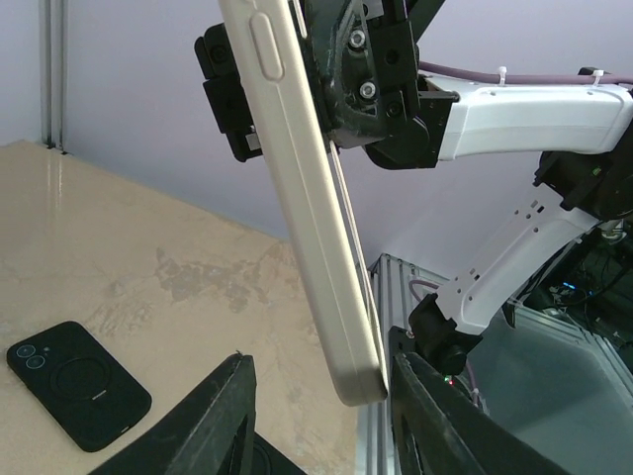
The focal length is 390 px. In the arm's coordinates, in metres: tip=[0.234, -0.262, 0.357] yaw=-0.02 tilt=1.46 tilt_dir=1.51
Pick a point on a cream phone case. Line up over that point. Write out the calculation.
Cream phone case: pixel (260, 27)
Where the gripper would land: (323, 375)
Gap right in the image: about -0.034 m
Gap up in the image: about 0.015 m
Image right, in the arm's axes = (cos(yaw), sin(yaw)) = (cos(-0.02), sin(-0.02)) = (1.000, -0.020)
Image up, in the arm's axes = (-sin(yaw), cos(yaw)) = (0.020, 1.000)
Move = gap right * image right + gap up * image up = -0.034 * (1.000, -0.020) + 0.015 * (0.020, 1.000) = (-0.034, 0.016) m
Target = tip + move = (0.234, -0.262) + (-0.034, 0.016) = (0.200, -0.246) m
Distance to move = sqrt((-0.034)^2 + 0.016^2) = 0.038 m
Already lined up (within 0.02 m)? 0.038 >= 0.02, so no
